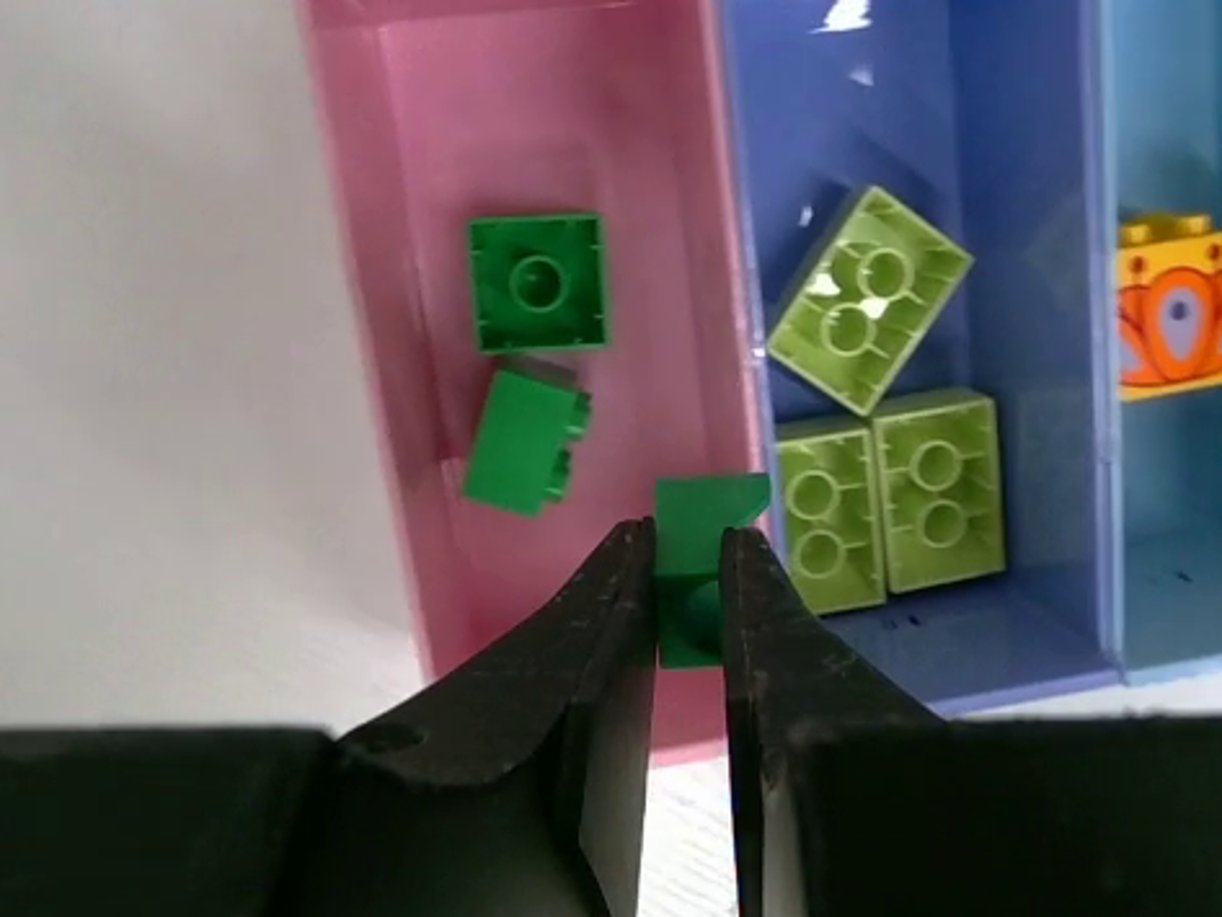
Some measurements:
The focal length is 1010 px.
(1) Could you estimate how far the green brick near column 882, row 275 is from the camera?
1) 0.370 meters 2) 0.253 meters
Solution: 2)
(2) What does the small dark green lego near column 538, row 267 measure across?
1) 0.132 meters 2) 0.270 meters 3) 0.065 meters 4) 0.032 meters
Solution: 4)
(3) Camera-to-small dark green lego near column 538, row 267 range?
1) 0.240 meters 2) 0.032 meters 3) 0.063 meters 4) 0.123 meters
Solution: 1)
